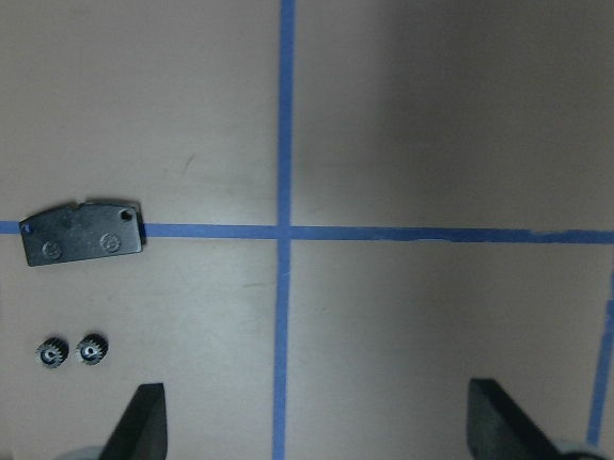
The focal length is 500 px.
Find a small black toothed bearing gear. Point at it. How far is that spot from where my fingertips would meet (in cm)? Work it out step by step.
Where the fingertips would meet: pixel (313, 391), depth ≈ 16.0 cm
Small black toothed bearing gear: pixel (52, 351), depth ≈ 38.1 cm
Ahead = object depth - fingertip depth = 38.1 - 16.0 = 22.1 cm
Right of the fingertips ≈ -18.4 cm
Down from the fingertips ≈ 4.8 cm
Distance = √(ahead² + right² + down²) = √(22.1² + (-18.4)² + 4.8²) = 29.2 cm
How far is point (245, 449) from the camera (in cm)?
39.9
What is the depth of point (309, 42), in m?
0.340
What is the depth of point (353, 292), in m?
0.370
